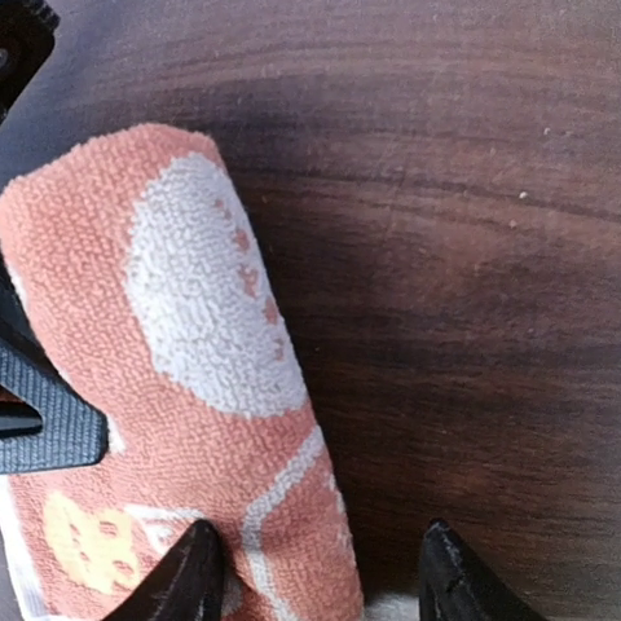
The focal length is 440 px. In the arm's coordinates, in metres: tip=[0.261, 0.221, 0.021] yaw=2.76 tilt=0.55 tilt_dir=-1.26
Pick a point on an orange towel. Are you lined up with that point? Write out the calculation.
Orange towel: at (131, 252)
Going straight down, the gripper lands at: (318, 542)
Offset right in the image ≈ -0.020 m
Offset up in the image ≈ 0.064 m
Image right, in the arm's axes = (cos(yaw), sin(yaw)) = (cos(2.76), sin(2.76)) = (-0.928, 0.372)
Image up, in the arm's axes = (-sin(yaw), cos(yaw)) = (-0.372, -0.928)
Move = offset right × image right + offset up × image up = -0.020 × (-0.928, 0.372) + 0.064 × (-0.372, -0.928) = (-0.005, -0.067) m
Goal = tip + move = (0.261, 0.221) + (-0.005, -0.067) = (0.256, 0.154) m
Distance to move = √((-0.005)² + (-0.067)²) = 0.067 m
Lined up (within 0.02 m)? 0.067 ≥ 0.02, so no
